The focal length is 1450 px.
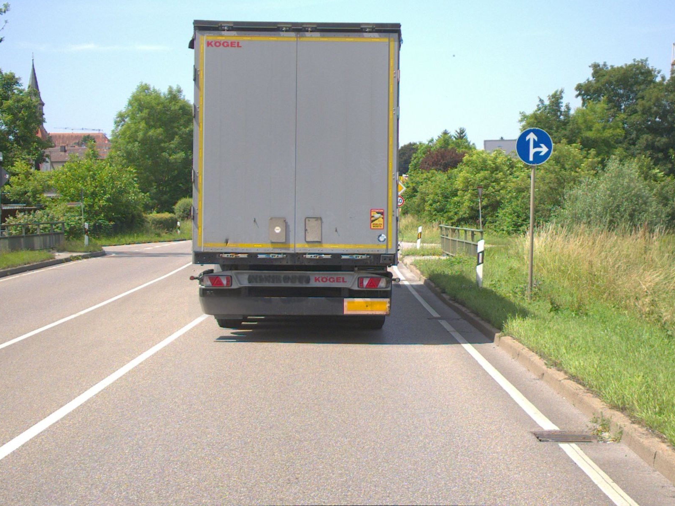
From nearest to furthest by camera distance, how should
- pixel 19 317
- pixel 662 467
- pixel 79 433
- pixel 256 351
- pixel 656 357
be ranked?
1. pixel 662 467
2. pixel 79 433
3. pixel 656 357
4. pixel 256 351
5. pixel 19 317

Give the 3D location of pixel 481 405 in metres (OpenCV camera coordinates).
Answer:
(1.21, 1.27, 12.13)

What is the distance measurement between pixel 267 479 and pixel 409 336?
1066 centimetres

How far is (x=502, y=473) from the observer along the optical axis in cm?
884

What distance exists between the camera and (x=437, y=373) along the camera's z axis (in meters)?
14.7

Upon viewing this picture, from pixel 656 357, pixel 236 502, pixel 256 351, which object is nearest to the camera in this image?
pixel 236 502

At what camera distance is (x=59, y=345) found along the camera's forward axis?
17361 millimetres

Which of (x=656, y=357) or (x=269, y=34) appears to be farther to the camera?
(x=269, y=34)

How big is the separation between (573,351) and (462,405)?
2386 mm

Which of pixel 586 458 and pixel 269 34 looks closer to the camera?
pixel 586 458

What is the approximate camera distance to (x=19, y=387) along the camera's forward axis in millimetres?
13116

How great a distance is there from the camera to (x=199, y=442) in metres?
10.0

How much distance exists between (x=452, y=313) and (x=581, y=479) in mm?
15483

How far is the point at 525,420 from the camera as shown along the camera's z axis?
11.2m

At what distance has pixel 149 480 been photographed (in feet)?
27.8

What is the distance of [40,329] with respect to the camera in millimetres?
19669

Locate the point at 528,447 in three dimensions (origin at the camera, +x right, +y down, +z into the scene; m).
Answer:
(1.31, 1.32, 9.89)

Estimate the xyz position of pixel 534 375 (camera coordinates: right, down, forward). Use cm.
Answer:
(198, 123, 1451)

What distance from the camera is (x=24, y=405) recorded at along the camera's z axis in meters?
11.8

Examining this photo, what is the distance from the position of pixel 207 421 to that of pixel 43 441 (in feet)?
4.80

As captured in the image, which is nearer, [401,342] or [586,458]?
[586,458]

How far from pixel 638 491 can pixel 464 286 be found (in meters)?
20.0

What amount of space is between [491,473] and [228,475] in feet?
5.23
